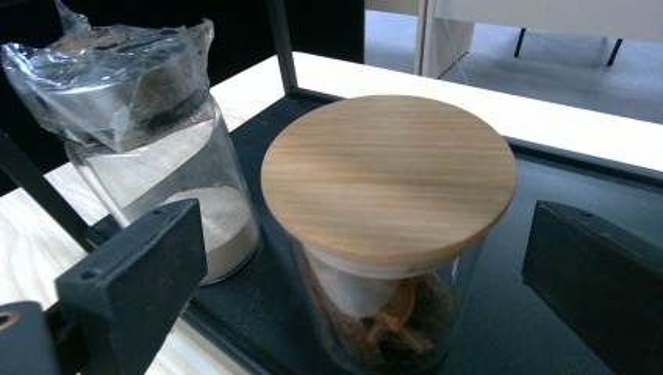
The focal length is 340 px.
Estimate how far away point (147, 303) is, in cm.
6.1
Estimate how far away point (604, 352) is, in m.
0.07
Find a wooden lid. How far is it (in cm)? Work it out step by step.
Pixel: (390, 167)
Edges: (263, 180), (515, 180)
Apparent size = 515 - 263 = 252 px
Real size ≈ 6.4 cm
Depth = focal length * real size / apparent size = 340 * 6.4 / 252 = 8.6 cm
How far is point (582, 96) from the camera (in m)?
1.49
